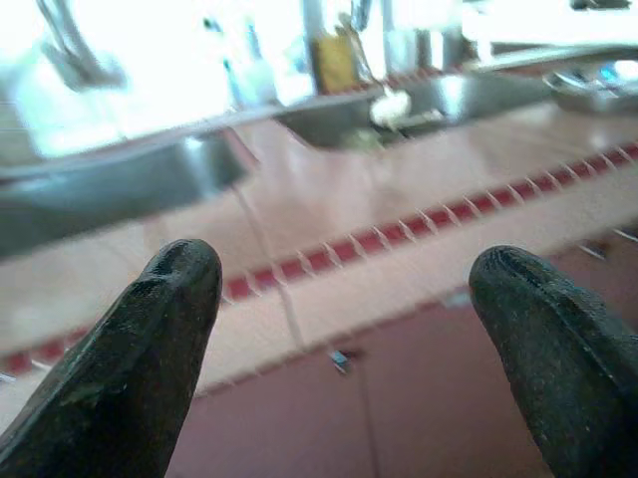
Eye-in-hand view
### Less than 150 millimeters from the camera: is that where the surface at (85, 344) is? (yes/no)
yes

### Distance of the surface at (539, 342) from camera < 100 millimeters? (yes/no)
yes

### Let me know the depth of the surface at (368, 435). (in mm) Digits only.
465

